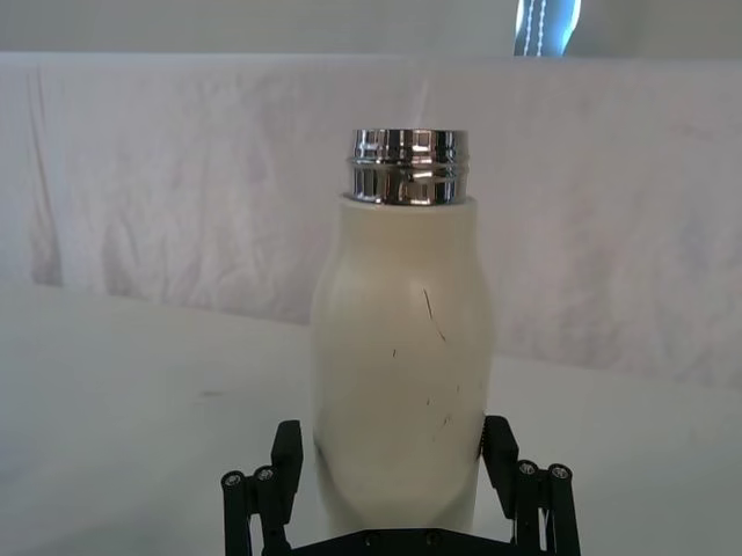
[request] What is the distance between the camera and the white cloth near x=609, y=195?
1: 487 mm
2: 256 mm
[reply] 1
